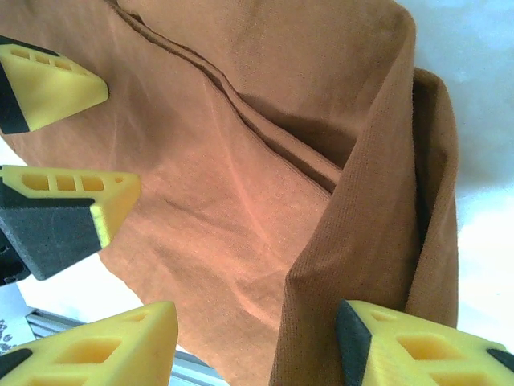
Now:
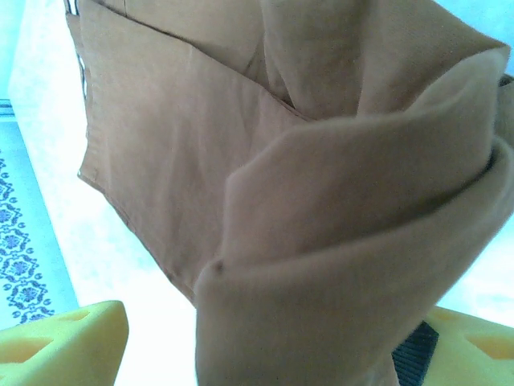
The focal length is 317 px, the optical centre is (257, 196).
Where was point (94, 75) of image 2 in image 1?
out of view
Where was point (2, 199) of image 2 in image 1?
out of view
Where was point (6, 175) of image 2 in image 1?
out of view
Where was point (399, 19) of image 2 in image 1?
out of view
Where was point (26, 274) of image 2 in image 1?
out of view
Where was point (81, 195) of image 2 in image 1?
out of view
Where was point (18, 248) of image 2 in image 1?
out of view
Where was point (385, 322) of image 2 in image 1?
moved
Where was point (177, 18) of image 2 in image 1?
out of view
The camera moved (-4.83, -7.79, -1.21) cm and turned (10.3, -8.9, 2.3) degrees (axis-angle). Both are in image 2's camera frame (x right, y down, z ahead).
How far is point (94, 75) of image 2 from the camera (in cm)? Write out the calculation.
In image 1: out of view, so can't triangulate
Depth by eye ≈ 31.6 cm
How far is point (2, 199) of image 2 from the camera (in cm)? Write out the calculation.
In image 1: out of view, so can't triangulate
Depth by eye ≈ 68.5 cm
